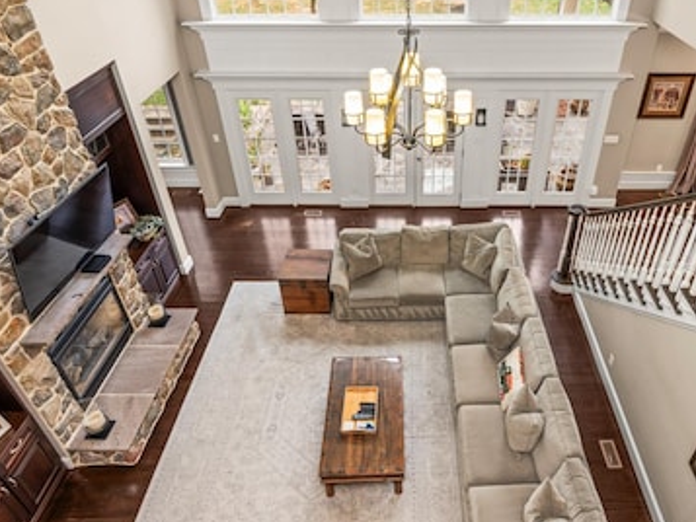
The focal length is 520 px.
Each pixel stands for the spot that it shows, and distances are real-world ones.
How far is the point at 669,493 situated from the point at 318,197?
6064 millimetres

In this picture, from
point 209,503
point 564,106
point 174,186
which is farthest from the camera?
point 174,186

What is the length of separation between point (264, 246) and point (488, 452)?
459 cm

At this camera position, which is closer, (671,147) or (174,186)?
(671,147)

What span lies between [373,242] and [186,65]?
368cm

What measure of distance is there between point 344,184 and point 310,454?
14.2ft

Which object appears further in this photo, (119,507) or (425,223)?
(425,223)

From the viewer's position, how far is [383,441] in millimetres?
4610

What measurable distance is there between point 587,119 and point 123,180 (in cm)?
620

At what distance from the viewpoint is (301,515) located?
455cm

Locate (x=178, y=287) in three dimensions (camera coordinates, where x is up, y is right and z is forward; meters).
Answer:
(-0.32, -2.15, 7.15)

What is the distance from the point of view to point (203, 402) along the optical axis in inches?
220

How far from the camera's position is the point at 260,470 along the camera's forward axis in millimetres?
4922

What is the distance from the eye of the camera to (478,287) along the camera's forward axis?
5982 millimetres

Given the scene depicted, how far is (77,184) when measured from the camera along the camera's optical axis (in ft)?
16.7

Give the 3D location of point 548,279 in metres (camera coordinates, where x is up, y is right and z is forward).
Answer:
(-0.24, 2.68, 6.54)

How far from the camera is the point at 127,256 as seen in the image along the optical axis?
5.98 m

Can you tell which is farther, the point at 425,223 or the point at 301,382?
the point at 425,223

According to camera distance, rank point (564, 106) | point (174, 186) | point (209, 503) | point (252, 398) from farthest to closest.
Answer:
point (174, 186), point (564, 106), point (252, 398), point (209, 503)

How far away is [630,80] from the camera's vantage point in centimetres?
659

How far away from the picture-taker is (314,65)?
6984 mm

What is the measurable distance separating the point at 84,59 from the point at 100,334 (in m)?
2.65

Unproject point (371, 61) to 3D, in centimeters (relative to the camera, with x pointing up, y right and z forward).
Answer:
(270, 35, 682)
